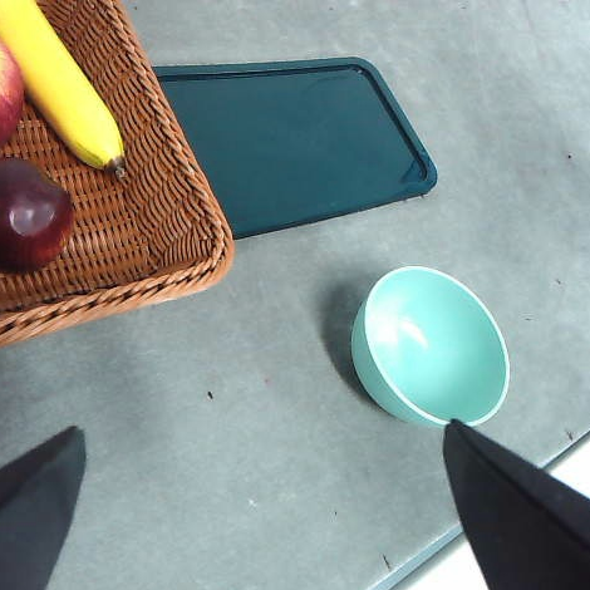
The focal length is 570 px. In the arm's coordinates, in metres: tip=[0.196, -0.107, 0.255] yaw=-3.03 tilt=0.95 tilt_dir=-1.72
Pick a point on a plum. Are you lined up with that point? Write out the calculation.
Plum: at (15, 215)
Going straight down, the gripper lands at: (123, 568)
Error right in the image ≈ -0.088 m
Error up in the image ≈ 0.161 m
Image right, in the arm's axes = (cos(yaw), sin(yaw)) = (cos(-3.03), sin(-3.03)) = (-0.994, -0.111)
Image up, in the arm's axes = (-sin(yaw), cos(yaw)) = (0.111, -0.994)
Move = error right × image right + error up × image up = -0.088 × (-0.994, -0.111) + 0.161 × (0.111, -0.994) = (0.105, -0.150) m
Goal = tip + move = (0.196, -0.107) + (0.105, -0.150) = (0.301, -0.257) m
Length of the move = √(0.105² + (-0.150)²) = 0.183 m
Lined up (within 0.02 m)? 0.183 ≥ 0.02, so no
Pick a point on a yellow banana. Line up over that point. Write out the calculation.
Yellow banana: at (50, 77)
Going straight down, the gripper lands at: (123, 568)
Error right in the image ≈ -0.092 m
Error up in the image ≈ 0.283 m
Image right, in the arm's axes = (cos(yaw), sin(yaw)) = (cos(-3.03), sin(-3.03)) = (-0.994, -0.111)
Image up, in the arm's axes = (-sin(yaw), cos(yaw)) = (0.111, -0.994)
Move = error right × image right + error up × image up = -0.092 × (-0.994, -0.111) + 0.283 × (0.111, -0.994) = (0.123, -0.271) m
Goal = tip + move = (0.196, -0.107) + (0.123, -0.271) = (0.319, -0.378) m
Length of the move = √(0.123² + (-0.271)²) = 0.298 m
Lined up to begin with (within 0.02 m)? 0.298 ≥ 0.02, so no
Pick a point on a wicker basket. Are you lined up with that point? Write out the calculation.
Wicker basket: at (150, 240)
Going straight down, the gripper lands at: (123, 568)
Error right in the image ≈ -0.011 m (as if seen from straight overhead; perspective puts the point's pixel right of the landing spot)
Error up in the image ≈ 0.205 m
Image right, in the arm's axes = (cos(yaw), sin(yaw)) = (cos(-3.03), sin(-3.03)) = (-0.994, -0.111)
Image up, in the arm's axes = (-sin(yaw), cos(yaw)) = (0.111, -0.994)
Move = error right × image right + error up × image up = -0.011 × (-0.994, -0.111) + 0.205 × (0.111, -0.994) = (0.034, -0.203) m
Goal = tip + move = (0.196, -0.107) + (0.034, -0.203) = (0.230, -0.310) m
Length of the move = √(0.034² + (-0.203)²) = 0.206 m
Lined up (within 0.02 m)? 0.206 ≥ 0.02, so no
